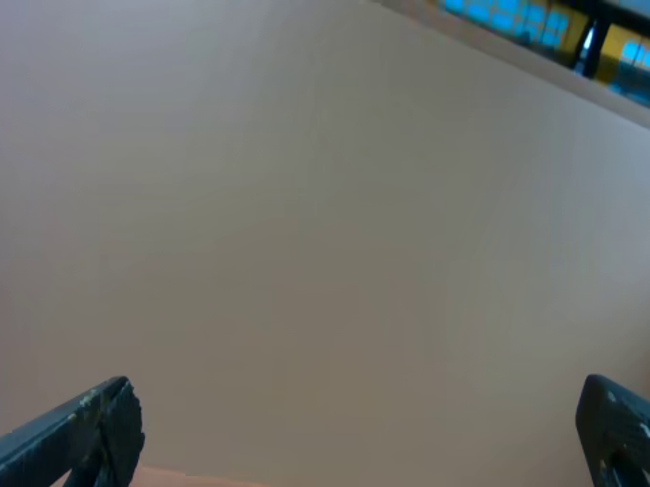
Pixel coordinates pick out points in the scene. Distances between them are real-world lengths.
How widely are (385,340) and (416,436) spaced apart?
17.6 centimetres

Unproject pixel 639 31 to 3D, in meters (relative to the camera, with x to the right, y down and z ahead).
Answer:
(1.453, -0.980, 1.900)

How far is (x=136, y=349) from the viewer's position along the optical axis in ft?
2.08

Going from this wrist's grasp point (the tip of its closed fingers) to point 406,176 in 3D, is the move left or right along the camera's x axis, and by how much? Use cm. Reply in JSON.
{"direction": "right", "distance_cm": 11.9}

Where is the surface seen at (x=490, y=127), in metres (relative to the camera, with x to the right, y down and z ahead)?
(0.263, -0.184, 0.677)

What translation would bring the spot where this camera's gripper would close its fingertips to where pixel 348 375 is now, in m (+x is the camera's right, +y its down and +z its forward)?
(0.031, 0.172, 0.589)

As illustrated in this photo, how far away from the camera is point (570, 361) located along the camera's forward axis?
2.452ft

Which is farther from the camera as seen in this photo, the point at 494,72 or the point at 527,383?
the point at 527,383

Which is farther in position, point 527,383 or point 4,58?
point 527,383

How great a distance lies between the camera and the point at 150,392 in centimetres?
64.3

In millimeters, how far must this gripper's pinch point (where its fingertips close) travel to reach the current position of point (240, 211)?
557

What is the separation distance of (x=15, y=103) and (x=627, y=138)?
0.92 m

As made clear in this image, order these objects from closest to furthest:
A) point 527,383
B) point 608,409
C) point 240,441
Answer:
point 608,409 < point 240,441 < point 527,383

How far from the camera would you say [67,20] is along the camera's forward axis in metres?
0.57

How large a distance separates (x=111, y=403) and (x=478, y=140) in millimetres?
681

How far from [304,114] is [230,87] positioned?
105 mm

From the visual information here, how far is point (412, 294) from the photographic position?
27.02 inches

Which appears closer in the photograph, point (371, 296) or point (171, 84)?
point (171, 84)

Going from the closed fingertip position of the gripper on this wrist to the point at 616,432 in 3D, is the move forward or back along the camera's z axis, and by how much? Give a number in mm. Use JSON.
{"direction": "back", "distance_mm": 18}

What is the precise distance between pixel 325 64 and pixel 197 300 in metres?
0.38

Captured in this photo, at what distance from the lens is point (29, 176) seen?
58.6cm

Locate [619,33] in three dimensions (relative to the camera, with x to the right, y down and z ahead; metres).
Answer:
(1.345, -0.964, 1.889)

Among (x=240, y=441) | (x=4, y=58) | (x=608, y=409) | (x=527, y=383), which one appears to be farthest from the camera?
(x=527, y=383)

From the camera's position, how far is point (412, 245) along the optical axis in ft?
2.22

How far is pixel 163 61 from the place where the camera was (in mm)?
597

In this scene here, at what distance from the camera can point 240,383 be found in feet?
2.17

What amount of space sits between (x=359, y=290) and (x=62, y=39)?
20.20 inches
